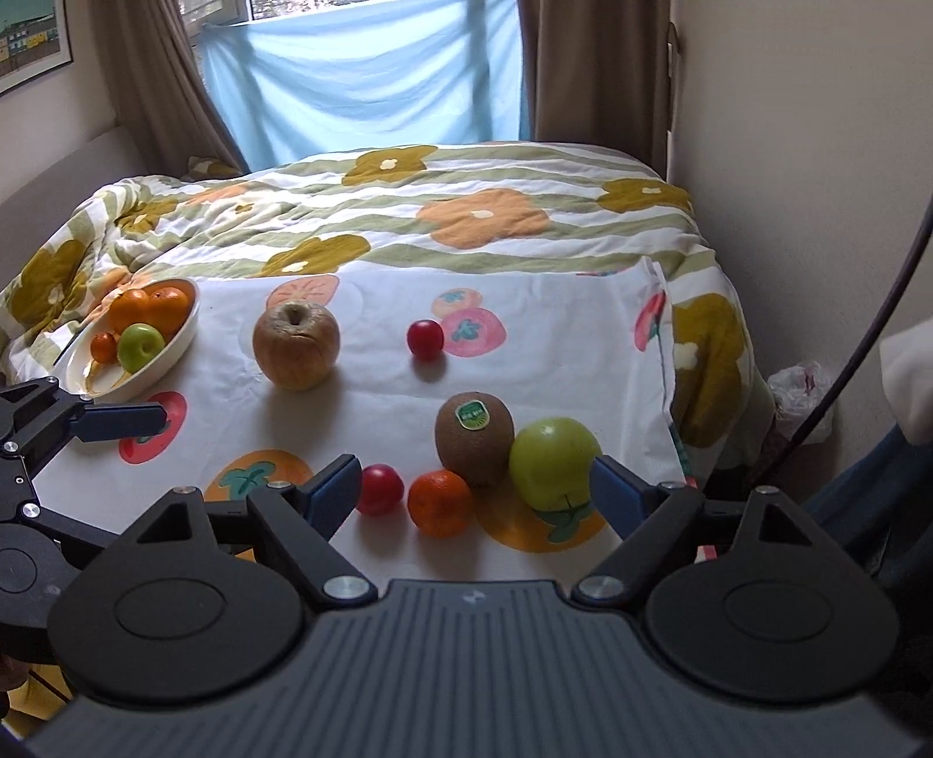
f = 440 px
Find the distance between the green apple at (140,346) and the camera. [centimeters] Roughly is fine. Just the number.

33

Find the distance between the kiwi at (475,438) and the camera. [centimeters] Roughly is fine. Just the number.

25

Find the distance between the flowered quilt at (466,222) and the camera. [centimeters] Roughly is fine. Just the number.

89

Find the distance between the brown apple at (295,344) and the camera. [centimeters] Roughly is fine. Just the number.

30

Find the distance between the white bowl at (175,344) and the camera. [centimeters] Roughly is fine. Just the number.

34

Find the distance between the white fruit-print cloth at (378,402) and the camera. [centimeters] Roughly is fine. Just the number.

32

